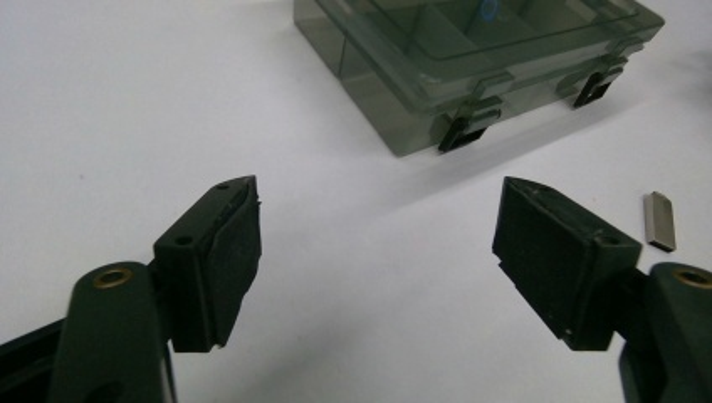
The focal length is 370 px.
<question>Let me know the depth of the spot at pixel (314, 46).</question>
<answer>8.9 inches</answer>
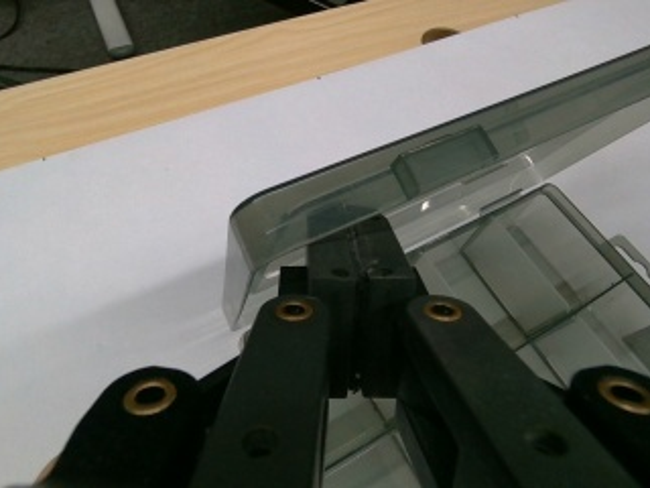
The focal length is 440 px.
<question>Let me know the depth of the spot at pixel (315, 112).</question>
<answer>12.7 inches</answer>
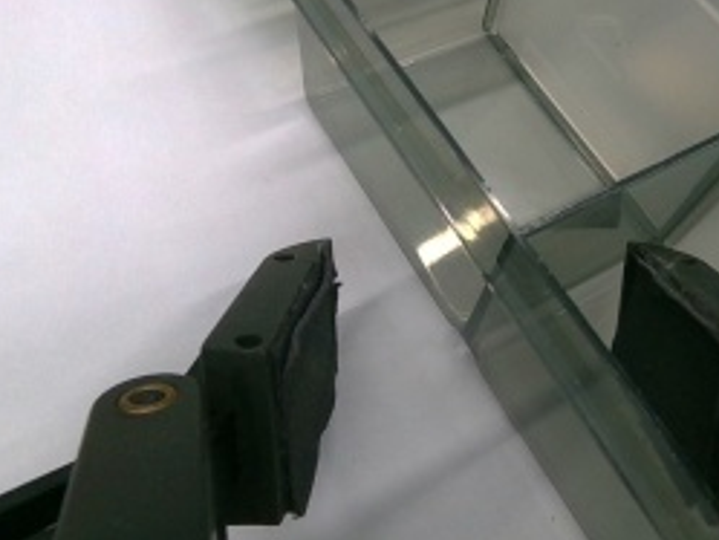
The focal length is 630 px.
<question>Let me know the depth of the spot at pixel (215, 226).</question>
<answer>4.8 inches</answer>
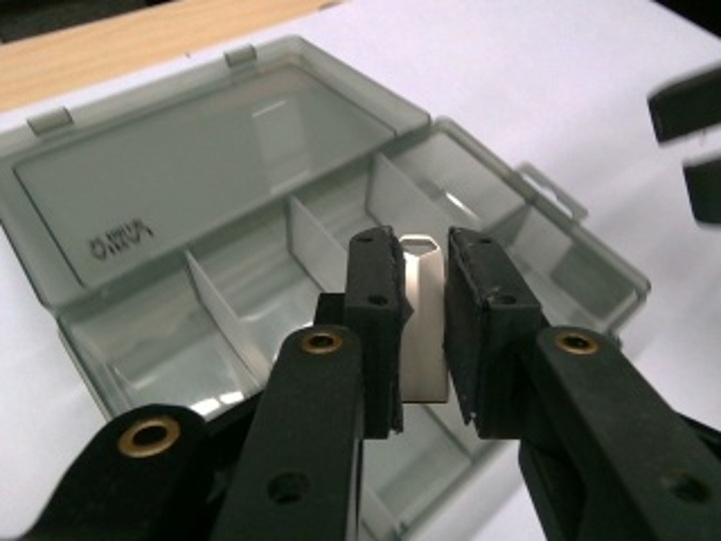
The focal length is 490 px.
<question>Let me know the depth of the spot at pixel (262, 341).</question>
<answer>8.6 inches</answer>
